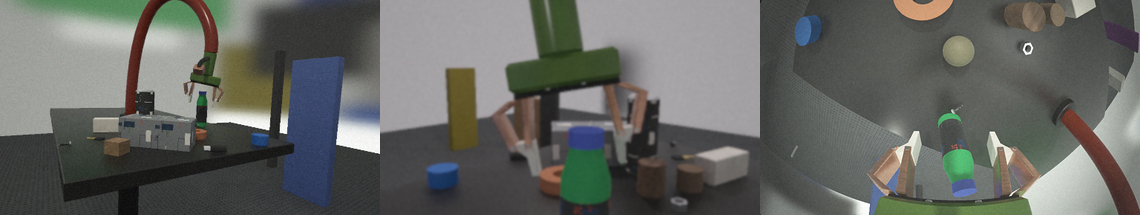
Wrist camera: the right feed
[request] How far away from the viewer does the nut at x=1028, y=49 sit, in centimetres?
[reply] 18.5 cm
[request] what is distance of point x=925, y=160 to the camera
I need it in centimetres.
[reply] 169.0 cm
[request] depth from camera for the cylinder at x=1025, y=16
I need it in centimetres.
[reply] 11.7 cm
